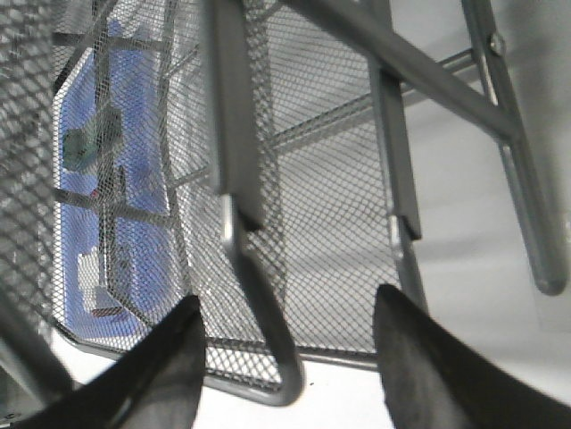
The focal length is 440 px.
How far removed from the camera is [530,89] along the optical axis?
175 mm

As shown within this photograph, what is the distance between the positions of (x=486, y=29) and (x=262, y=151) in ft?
0.397

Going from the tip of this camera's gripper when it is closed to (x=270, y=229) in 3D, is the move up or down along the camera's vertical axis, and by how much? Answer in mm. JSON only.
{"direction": "up", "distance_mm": 26}

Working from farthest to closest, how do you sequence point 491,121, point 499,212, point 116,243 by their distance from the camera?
point 116,243
point 499,212
point 491,121

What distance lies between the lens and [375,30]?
4.64 inches

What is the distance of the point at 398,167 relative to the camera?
13.4 centimetres

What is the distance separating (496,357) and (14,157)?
204 mm

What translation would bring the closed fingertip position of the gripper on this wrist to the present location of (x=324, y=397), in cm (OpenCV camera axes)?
(2.1, 7.9, 13.8)

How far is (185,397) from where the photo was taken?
9.5cm

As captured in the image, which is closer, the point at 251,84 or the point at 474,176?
the point at 251,84

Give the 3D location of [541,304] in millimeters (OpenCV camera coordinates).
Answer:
(99, 38, 170)

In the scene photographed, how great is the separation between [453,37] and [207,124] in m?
0.144

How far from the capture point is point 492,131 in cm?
15.8

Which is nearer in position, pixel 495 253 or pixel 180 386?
pixel 180 386

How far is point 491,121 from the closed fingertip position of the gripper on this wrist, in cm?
10.0

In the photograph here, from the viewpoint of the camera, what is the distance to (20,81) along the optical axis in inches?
7.06

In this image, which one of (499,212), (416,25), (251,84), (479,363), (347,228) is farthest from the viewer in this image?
(347,228)

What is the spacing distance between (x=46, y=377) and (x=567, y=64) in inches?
7.66

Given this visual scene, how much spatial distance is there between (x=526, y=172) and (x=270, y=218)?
0.376 feet

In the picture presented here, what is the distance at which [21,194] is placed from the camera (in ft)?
0.519

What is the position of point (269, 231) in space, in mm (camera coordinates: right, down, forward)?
(-3, 6, 100)

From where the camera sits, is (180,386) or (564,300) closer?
(180,386)

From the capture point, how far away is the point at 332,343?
251 millimetres

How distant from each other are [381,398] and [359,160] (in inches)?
4.77

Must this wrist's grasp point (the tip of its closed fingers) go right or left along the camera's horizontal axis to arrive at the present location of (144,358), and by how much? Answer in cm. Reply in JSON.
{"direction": "left", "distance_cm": 2.8}

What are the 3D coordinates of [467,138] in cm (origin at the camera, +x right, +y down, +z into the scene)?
(8.1, -2.9, 19.4)

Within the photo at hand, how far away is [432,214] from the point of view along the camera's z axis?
0.205 meters
